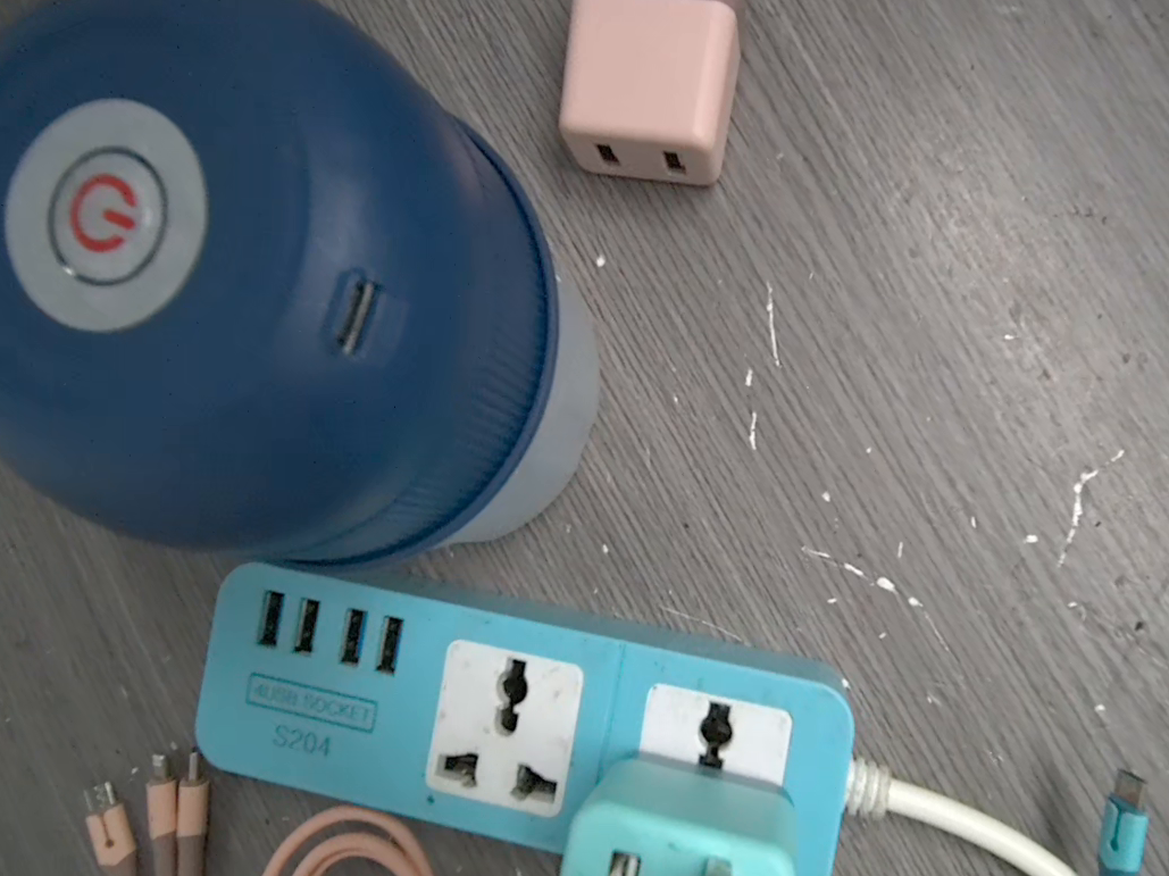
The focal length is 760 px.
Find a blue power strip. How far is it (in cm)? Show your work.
Pixel: (425, 702)
Edges: (209, 649), (843, 793)
Apparent size = sqrt((843 - 209)^2 + (793 - 649)^2) = 650 px
Physical size ≈ 15.3 cm
Depth = focal length * physical size / apparent size = 760 * 15.3 / 650 = 17.9 cm
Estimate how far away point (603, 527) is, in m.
0.21
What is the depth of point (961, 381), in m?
0.20
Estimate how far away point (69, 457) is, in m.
0.10
